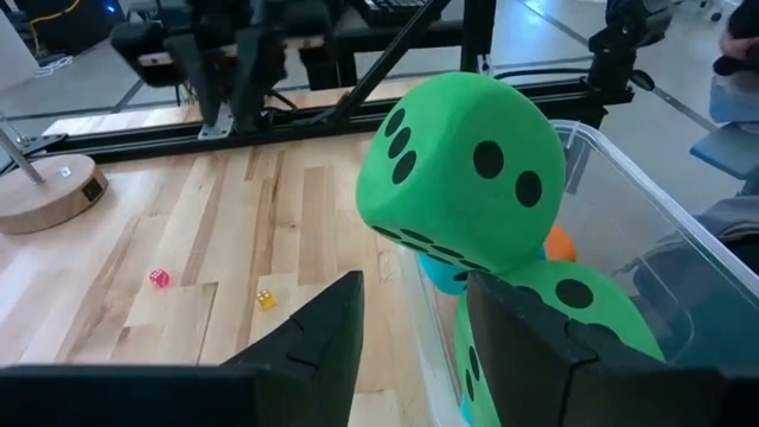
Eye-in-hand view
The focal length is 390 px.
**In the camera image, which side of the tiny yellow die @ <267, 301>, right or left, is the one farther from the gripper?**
left

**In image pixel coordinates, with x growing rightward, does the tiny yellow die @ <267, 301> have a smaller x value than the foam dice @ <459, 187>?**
yes

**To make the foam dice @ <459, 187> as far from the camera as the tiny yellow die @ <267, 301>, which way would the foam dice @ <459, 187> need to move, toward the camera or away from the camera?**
away from the camera

